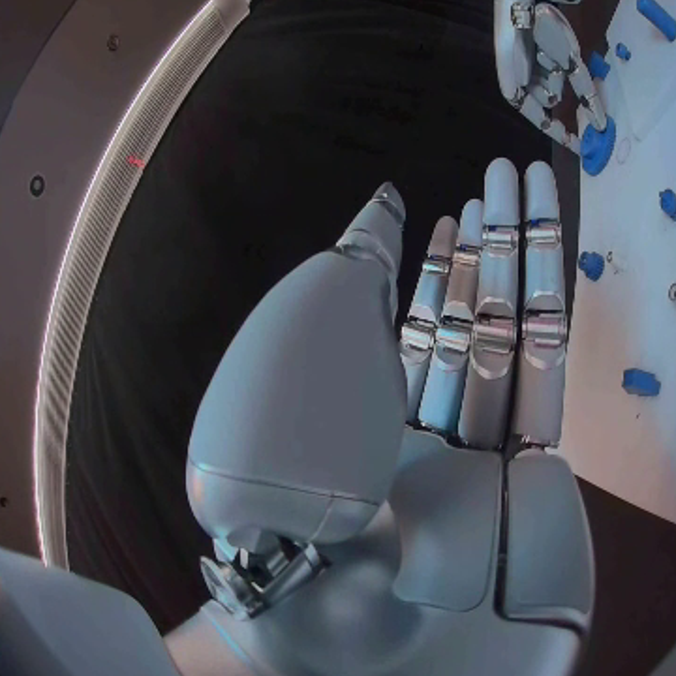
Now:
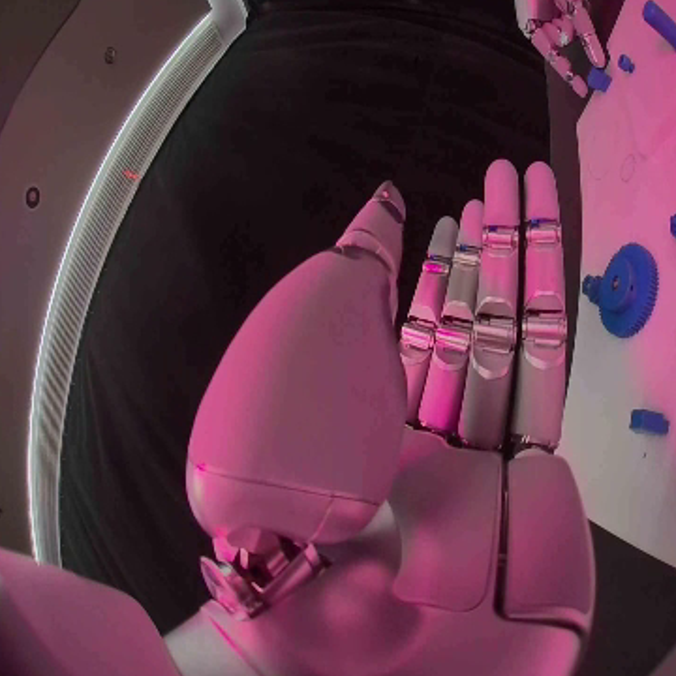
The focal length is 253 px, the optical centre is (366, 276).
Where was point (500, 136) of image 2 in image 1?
[502, 123]
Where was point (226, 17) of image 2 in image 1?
[229, 3]
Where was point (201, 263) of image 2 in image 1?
[206, 246]
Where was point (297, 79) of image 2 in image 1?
[301, 65]
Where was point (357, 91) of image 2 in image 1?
[361, 76]
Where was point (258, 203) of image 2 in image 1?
[262, 187]
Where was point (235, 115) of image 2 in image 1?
[239, 100]
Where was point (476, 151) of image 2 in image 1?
[478, 137]
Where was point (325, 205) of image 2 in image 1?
[329, 188]
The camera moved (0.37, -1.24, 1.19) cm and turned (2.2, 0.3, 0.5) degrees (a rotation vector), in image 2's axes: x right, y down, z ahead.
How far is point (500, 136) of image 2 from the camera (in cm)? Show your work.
Same point in image 1: (502, 123)
Lens distortion: too large to triangulate
Estimated depth ~ 66.5 cm
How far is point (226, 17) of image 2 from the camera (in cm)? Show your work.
Same point in image 1: (229, 3)
Lens distortion: too large to triangulate
Estimated depth ~ 103.9 cm
